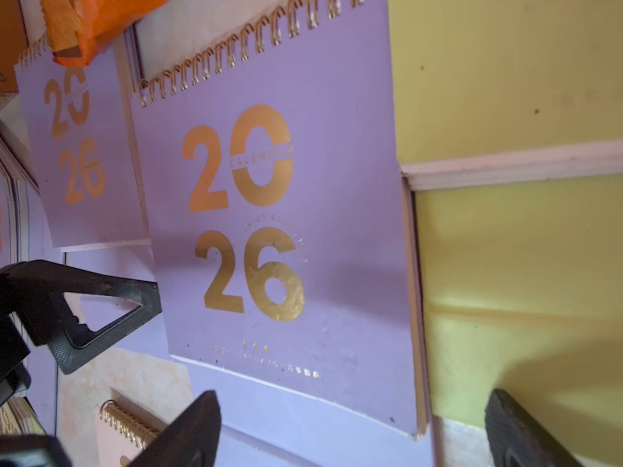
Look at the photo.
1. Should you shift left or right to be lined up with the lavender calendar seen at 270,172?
Hmm, left.
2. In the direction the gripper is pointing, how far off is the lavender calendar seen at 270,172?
About 5.6 centimeters along the axis.
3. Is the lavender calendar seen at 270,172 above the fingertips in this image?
Yes.
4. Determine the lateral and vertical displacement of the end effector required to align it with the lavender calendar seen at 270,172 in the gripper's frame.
You'd move 3.1 centimeters to the left and 5.2 centimeters up.
